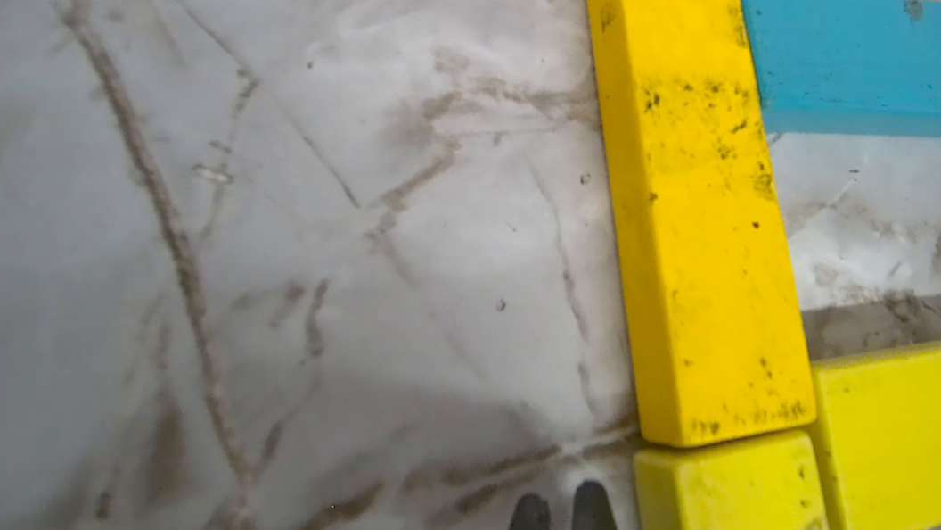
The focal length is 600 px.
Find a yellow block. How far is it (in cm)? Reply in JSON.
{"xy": [706, 269], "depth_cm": 10.6}
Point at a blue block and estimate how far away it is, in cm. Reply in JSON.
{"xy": [866, 61], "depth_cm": 13.6}
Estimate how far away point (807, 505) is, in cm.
10.2
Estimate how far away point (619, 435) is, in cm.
10.8
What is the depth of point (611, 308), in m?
0.114
